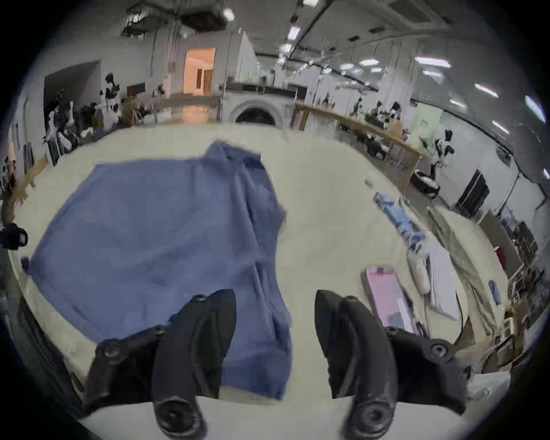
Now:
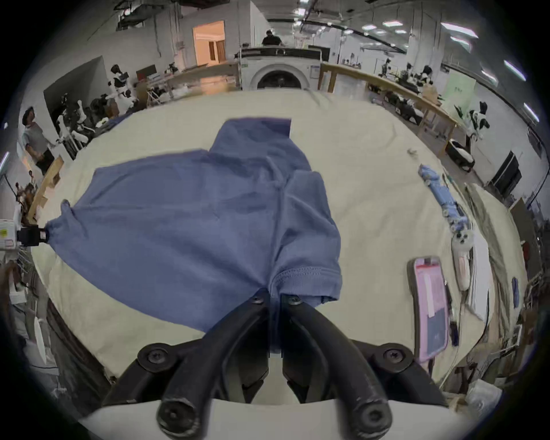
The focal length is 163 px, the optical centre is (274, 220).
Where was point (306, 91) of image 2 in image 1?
[279, 129]
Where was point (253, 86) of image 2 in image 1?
[231, 120]
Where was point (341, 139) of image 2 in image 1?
[304, 172]
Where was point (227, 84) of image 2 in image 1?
[208, 116]
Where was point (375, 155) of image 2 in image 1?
[334, 185]
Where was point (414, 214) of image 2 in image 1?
[369, 232]
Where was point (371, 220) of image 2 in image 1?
[327, 236]
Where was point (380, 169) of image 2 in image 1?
[337, 196]
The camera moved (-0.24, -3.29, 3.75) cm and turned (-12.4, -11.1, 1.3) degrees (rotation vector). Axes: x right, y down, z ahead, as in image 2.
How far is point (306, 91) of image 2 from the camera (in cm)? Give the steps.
Same point in image 1: (279, 129)
Lens distortion: too large to triangulate
Estimated depth ≈ 64.8 cm
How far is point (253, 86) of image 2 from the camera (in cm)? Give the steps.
Same point in image 1: (231, 120)
Lens distortion: too large to triangulate
Estimated depth ≈ 98.6 cm
